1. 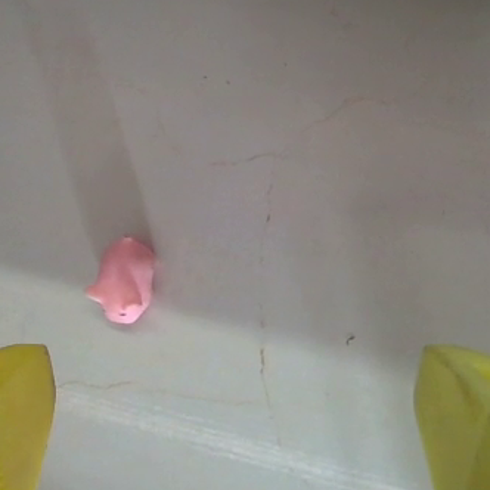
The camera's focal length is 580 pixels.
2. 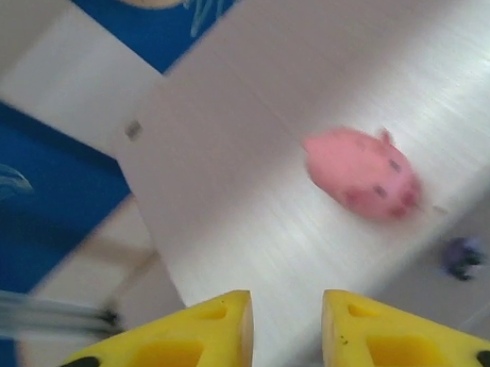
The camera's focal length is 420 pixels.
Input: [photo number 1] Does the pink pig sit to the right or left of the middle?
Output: Left.
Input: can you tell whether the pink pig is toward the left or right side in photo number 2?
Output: Right.
